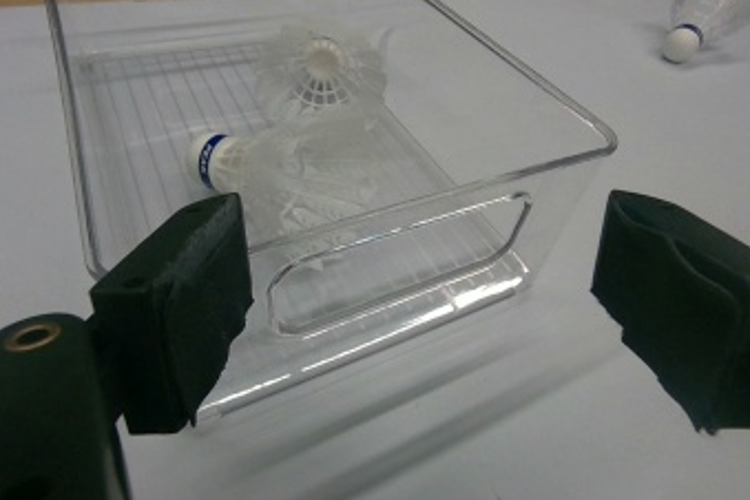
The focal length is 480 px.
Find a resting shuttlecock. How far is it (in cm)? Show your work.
Location: (713, 5)
Edge pixels: (673, 11), (740, 27)
Span in the image = √((740 − 673)² + (27 − 11)²) = 69 px
Real span ≈ 5.7 cm
Distance from the camera = focal length × real span / span in the image = 480 × 5.7 / 69 = 39.7 cm
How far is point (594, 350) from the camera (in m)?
0.191
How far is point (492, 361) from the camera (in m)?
0.182
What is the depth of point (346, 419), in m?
0.160
